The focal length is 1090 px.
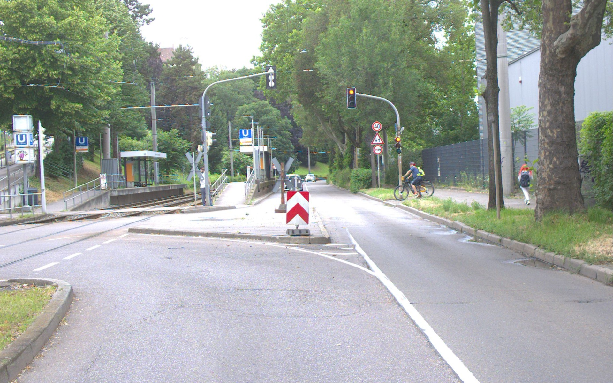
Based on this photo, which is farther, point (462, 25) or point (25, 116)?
point (462, 25)

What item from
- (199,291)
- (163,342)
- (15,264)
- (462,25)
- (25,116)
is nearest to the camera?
(163,342)

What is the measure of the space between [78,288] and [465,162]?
5057 cm

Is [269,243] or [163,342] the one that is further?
[269,243]

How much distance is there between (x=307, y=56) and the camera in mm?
78327

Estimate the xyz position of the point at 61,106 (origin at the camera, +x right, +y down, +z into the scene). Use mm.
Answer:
(-13632, -4512, 61327)

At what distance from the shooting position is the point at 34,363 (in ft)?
27.6

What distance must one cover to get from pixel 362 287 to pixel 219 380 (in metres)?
6.82

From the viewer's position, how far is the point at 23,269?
58.1ft

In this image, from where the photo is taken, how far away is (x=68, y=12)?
61.0m

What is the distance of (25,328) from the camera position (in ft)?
32.4

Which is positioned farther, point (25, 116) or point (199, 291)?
point (25, 116)

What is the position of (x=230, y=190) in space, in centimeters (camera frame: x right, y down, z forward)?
(-392, 16, 5765)

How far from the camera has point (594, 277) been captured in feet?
52.7

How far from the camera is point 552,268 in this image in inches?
746

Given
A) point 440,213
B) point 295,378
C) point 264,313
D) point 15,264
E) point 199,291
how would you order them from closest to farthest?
point 295,378 → point 264,313 → point 199,291 → point 15,264 → point 440,213

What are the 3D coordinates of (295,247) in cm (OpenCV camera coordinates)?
(-19, 123, 2249)

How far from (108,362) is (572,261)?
34.1 feet

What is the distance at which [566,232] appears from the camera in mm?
19881

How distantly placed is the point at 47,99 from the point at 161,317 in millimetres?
51668

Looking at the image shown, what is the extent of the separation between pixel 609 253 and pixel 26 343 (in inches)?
413

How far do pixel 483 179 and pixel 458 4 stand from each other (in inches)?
909

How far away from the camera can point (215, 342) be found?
9790mm
